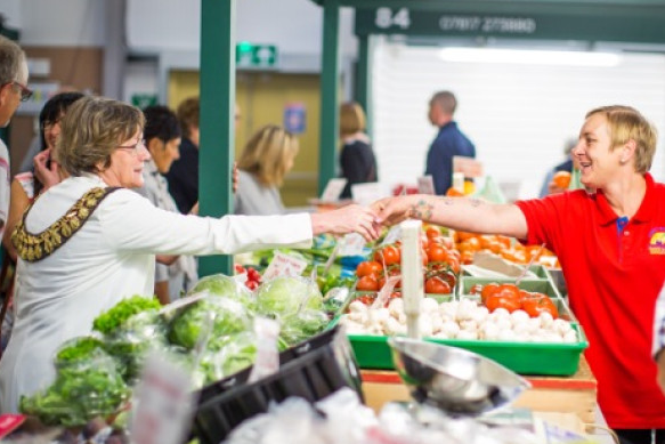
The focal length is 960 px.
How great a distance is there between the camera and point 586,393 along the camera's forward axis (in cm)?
306

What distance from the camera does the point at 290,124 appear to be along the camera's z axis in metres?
13.9

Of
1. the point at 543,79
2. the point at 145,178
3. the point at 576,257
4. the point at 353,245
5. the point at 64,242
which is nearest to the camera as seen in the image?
the point at 64,242

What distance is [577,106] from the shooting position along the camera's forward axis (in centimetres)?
1452

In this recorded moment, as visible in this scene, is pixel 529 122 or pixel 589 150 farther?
pixel 529 122

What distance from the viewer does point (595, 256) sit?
3791 millimetres

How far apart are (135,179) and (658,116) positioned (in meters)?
12.3

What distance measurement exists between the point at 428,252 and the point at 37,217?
2109mm

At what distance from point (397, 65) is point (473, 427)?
1286 centimetres

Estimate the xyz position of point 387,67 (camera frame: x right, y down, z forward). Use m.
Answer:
(0.82, -2.30, 14.41)

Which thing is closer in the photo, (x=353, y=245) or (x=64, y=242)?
(x=64, y=242)

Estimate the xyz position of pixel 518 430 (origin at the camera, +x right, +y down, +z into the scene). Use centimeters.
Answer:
(43, 48, 218)

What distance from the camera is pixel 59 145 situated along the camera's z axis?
133 inches

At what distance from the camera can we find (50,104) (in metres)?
4.62

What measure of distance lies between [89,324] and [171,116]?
3.16m

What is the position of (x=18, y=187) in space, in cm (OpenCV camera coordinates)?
(-151, -16, 471)

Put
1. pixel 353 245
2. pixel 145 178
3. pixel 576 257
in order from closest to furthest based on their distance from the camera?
pixel 576 257
pixel 353 245
pixel 145 178

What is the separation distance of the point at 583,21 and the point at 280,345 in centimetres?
692

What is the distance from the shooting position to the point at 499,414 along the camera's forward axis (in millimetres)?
2554

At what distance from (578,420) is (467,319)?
1.88 ft

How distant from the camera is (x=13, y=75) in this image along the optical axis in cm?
424

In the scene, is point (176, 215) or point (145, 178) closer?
point (176, 215)

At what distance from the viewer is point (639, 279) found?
12.2ft
